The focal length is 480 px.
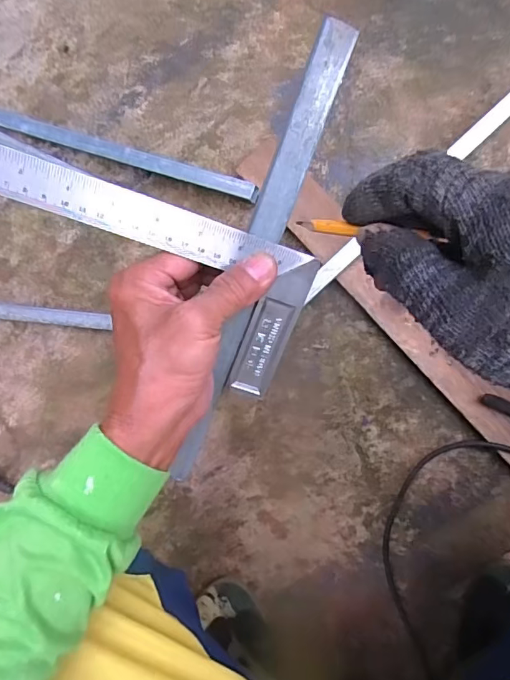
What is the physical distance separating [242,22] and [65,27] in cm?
24.0

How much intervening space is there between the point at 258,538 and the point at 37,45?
707mm

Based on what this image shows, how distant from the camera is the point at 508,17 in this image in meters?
0.542

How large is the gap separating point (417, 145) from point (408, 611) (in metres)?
0.543

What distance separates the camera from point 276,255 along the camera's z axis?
0.285m

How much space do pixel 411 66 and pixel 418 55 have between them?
1.6 centimetres

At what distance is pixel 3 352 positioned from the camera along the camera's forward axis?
0.641 m

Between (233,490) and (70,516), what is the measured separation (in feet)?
1.199

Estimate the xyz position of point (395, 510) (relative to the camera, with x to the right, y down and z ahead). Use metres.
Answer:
(0.166, 0.201, 0.561)

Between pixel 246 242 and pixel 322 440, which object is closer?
pixel 246 242

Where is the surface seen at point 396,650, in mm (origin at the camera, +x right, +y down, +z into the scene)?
(163, 359, 550)

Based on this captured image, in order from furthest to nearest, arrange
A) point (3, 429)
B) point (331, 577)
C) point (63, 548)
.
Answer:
point (3, 429)
point (331, 577)
point (63, 548)

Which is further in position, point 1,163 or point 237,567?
point 237,567

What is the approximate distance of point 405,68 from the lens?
1.834 ft

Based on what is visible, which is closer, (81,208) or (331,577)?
(81,208)

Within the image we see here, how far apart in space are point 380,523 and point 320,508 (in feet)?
0.238

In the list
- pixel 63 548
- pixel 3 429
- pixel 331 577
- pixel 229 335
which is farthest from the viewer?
pixel 3 429

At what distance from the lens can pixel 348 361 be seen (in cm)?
57.0

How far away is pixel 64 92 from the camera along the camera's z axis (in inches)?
24.85

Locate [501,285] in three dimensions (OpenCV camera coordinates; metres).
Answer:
(0.095, -0.021, 0.182)

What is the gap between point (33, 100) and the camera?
637 millimetres

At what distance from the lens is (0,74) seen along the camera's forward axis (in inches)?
25.43

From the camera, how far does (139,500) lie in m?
0.270
